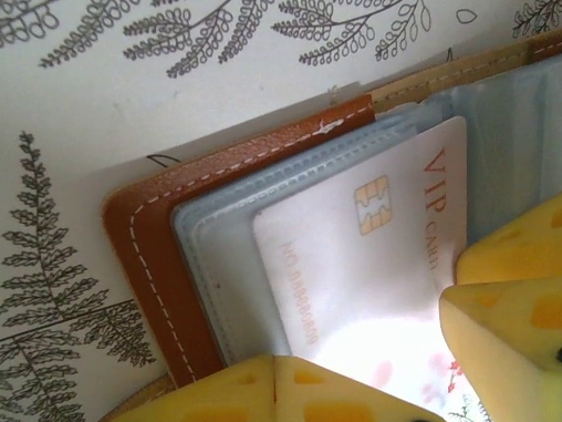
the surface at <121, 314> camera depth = 0.080 meters
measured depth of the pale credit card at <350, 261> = 0.092 meters
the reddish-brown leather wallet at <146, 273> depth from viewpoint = 0.076 meters
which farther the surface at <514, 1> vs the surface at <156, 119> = the surface at <514, 1>
